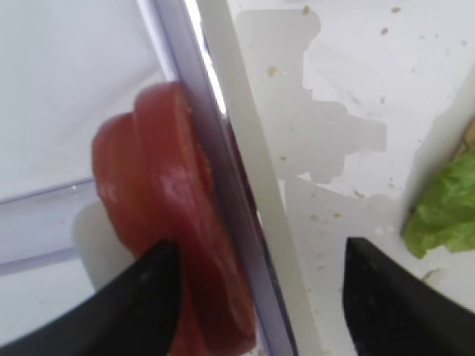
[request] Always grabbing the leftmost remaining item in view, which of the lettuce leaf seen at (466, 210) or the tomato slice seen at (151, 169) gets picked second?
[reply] the lettuce leaf
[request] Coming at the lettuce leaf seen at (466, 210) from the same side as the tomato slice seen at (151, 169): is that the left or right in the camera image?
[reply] left
